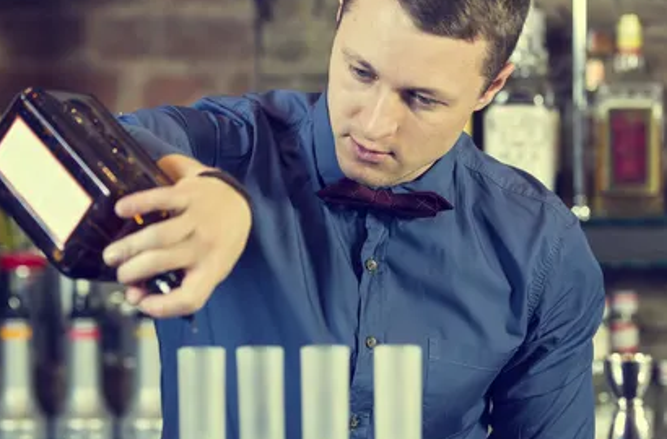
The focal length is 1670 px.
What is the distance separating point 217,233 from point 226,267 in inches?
1.2

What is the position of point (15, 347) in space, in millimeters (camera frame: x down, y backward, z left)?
(212, -2756, 527)

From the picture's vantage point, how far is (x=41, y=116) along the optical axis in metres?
1.31

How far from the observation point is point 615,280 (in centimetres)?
291

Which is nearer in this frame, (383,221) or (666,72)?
(383,221)

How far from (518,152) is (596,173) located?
160 mm

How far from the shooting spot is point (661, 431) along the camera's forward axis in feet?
9.12

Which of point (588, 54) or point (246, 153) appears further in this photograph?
point (588, 54)

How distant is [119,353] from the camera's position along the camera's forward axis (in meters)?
2.83

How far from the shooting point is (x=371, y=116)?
5.18 ft

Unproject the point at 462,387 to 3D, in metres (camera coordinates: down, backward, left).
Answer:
(0.18, -1.76, -0.14)

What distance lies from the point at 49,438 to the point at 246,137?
115cm

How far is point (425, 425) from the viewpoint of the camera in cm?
175

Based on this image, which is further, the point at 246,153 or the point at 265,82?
the point at 265,82

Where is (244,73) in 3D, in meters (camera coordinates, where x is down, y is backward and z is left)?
(-0.27, -3.05, 0.16)

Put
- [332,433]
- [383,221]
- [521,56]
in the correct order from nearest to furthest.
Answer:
[332,433] < [383,221] < [521,56]

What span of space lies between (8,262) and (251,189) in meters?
1.15

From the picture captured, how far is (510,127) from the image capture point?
2.73m

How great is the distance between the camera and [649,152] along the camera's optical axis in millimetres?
2793

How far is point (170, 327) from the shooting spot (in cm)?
182

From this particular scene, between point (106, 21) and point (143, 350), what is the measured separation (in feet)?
2.21

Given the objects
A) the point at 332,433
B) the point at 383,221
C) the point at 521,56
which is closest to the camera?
the point at 332,433

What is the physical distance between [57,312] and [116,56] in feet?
1.68
